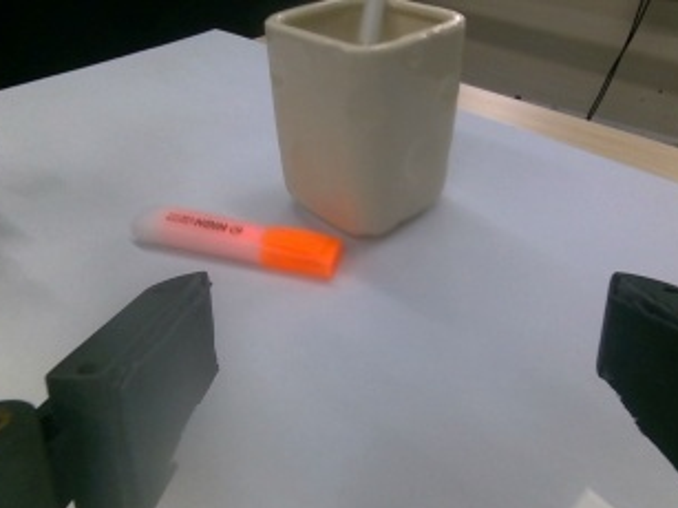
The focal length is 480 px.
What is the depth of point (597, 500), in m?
0.148
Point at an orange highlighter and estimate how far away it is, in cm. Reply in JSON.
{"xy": [241, 239], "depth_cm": 25.7}
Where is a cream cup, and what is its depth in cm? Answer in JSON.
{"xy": [369, 109], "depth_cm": 21.7}
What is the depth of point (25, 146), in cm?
35.7
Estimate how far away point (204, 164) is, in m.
0.339
